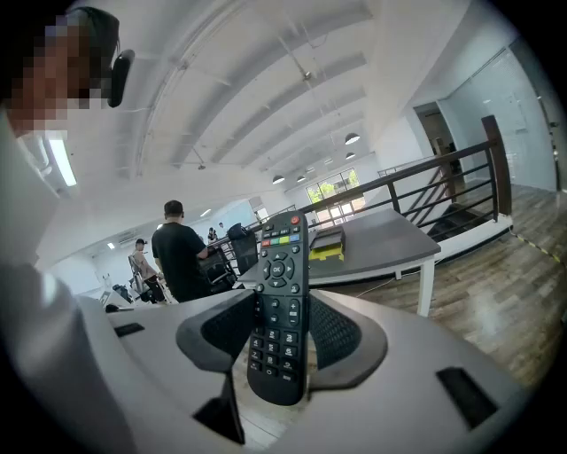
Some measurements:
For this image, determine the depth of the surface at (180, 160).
I'd say 307.5 cm.
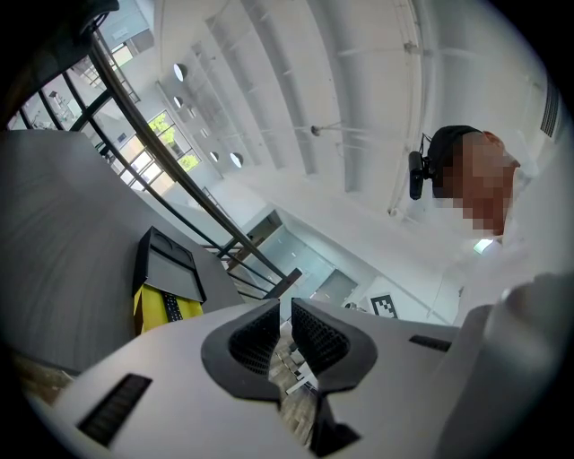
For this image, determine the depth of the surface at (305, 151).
I'd say 317.3 cm.
